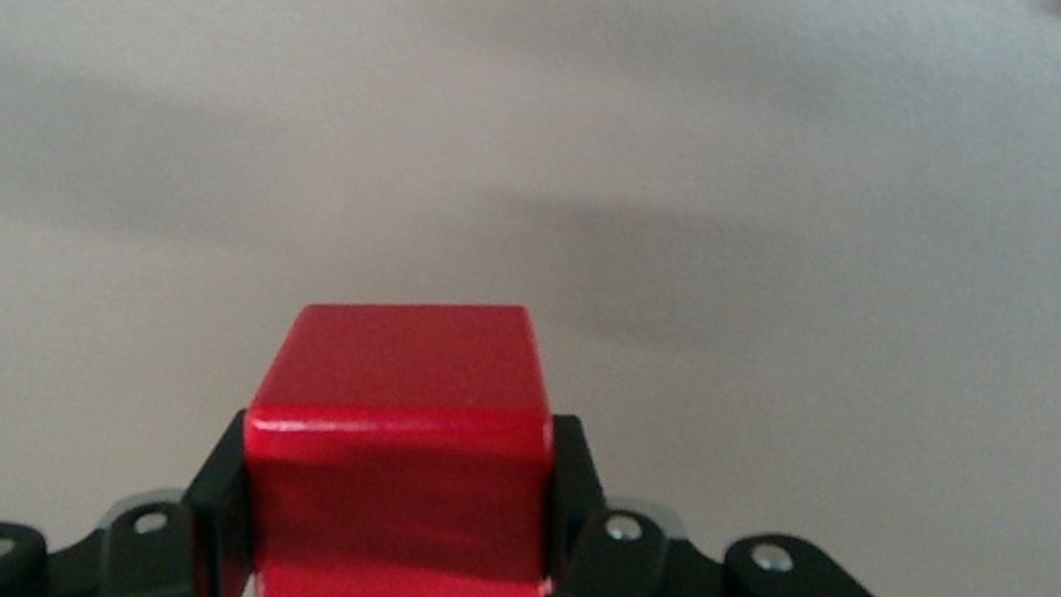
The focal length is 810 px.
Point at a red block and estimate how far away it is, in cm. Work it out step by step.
Position in the image: (398, 423)
Edge pixels: (251, 487), (546, 487)
Size in the image = 546 - 251 = 295 px
Actual size ≈ 4.7 cm
Depth = focal length × actual size / size in the image = 810 × 4.7 / 295 = 12.9 cm
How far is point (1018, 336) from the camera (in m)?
0.335
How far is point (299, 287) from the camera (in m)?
0.326
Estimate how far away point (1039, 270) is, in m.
0.325
